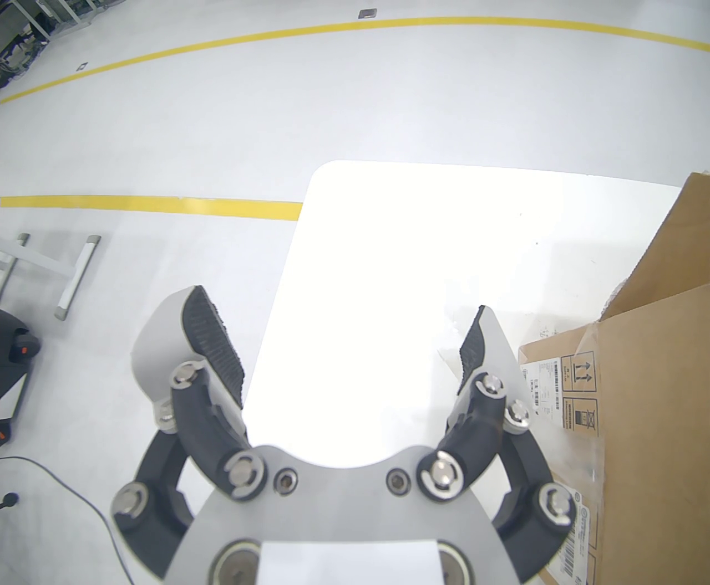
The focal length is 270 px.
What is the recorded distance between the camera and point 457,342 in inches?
14.60

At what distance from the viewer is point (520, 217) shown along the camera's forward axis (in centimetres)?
41.2

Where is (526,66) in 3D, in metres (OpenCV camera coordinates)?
(0.970, -1.228, 1.311)

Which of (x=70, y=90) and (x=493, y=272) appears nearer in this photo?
(x=493, y=272)

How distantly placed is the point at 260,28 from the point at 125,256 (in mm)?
1865

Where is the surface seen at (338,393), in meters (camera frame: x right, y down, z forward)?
(-0.010, 0.139, 0.376)

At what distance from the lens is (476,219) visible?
1.392ft

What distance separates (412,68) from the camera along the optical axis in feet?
4.654

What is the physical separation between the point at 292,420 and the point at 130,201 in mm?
1703

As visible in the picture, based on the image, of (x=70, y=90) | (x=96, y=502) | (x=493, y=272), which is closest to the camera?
(x=493, y=272)

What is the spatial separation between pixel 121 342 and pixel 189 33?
8.016 ft

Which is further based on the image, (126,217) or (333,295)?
(126,217)

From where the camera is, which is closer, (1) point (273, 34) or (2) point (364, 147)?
(2) point (364, 147)

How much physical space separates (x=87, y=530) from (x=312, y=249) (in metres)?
1.494

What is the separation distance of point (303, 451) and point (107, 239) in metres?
1.673

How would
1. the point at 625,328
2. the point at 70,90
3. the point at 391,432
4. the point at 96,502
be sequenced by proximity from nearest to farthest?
the point at 625,328 < the point at 391,432 < the point at 96,502 < the point at 70,90

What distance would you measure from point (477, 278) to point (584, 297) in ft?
0.485

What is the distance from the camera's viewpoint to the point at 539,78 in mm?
1273

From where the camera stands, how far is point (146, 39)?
80.15 inches

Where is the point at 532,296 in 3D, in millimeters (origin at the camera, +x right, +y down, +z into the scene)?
(269, 1, 373)

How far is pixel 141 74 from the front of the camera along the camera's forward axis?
184.7 cm

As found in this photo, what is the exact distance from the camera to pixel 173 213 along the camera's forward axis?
4.428ft

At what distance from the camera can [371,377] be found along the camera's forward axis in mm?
376
